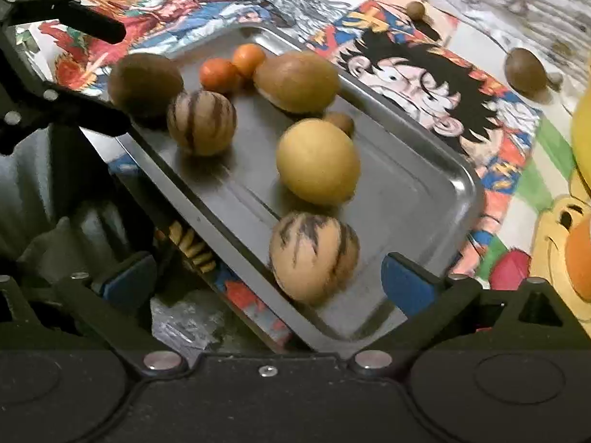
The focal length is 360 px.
### Want the dark brown fruit at pixel x=147, y=84 farther from the image centre? Push it from which side, right or left?
a. right
b. left
a

### Should a person facing the camera turn left to look at the dark brown fruit at pixel x=147, y=84?
a. yes
b. no
b

### Reading the image from its top edge downward, does the dark brown fruit at pixel x=147, y=84 come before the striped fruit at pixel x=313, y=257?
a. no
b. yes
b

